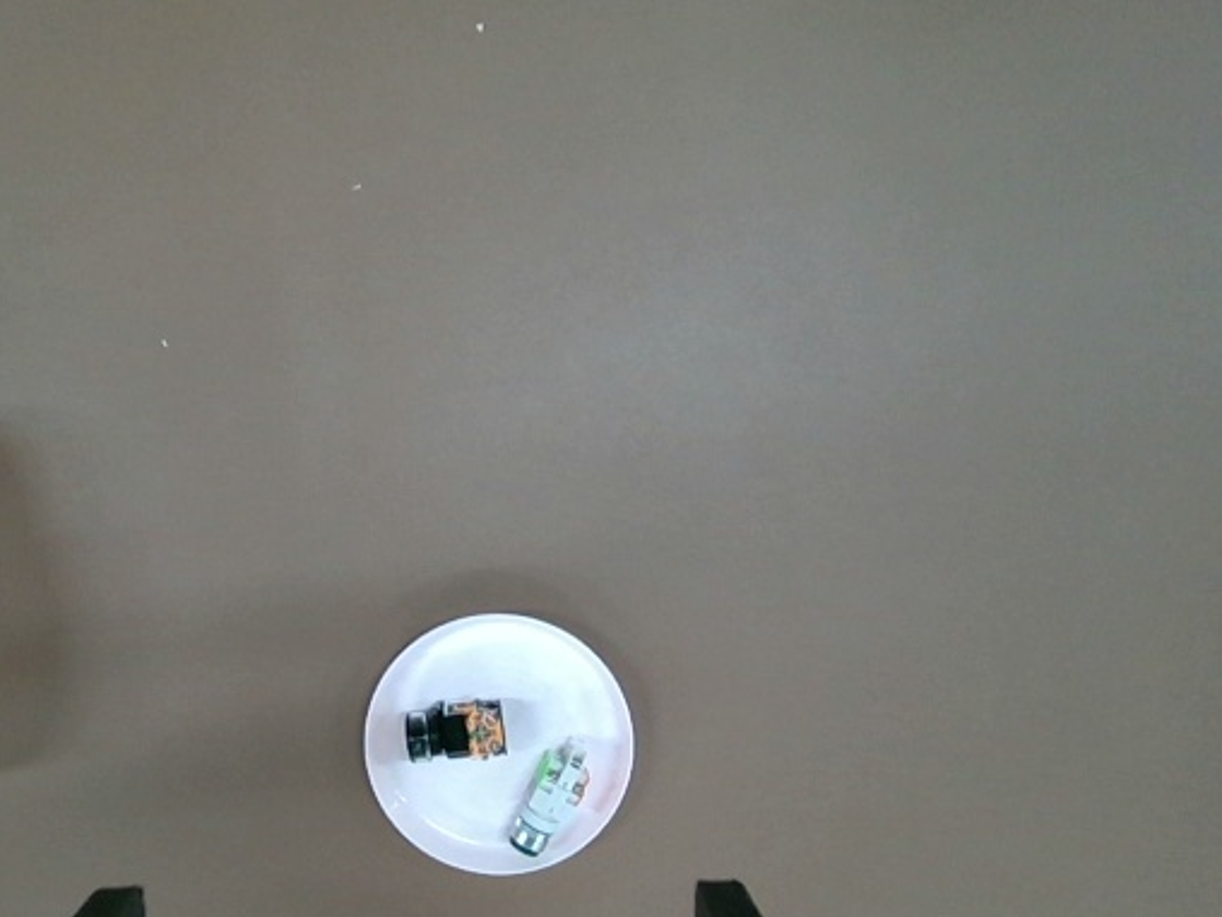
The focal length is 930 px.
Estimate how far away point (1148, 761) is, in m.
0.638
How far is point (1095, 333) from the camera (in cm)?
60.9
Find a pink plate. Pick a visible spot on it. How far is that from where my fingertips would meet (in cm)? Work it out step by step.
Where the fingertips would meet: at (420, 901), depth ≈ 16.4 cm
Pink plate: at (472, 829), depth ≈ 65.9 cm
Forward = object depth - fingertip depth = 65.9 - 16.4 = 49.5 cm
Right of the fingertips ≈ 0.4 cm
Down from the fingertips ≈ 12.9 cm
Distance = √(forward² + right² + down²) = √(49.5² + 0.4² + 12.9²) = 51.2 cm
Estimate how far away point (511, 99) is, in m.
0.609
